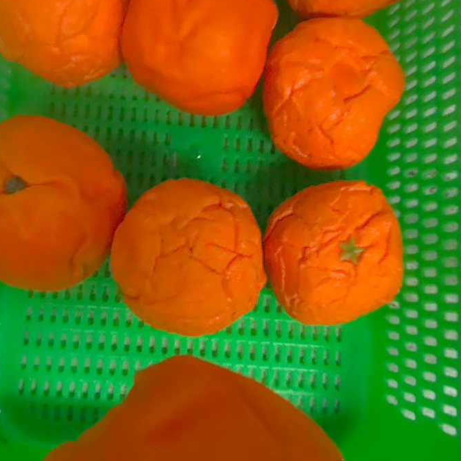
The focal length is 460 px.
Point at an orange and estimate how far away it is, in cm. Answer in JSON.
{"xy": [42, 188], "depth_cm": 18.3}
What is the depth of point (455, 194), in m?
0.193
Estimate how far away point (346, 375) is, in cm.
23.6
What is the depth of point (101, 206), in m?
0.194
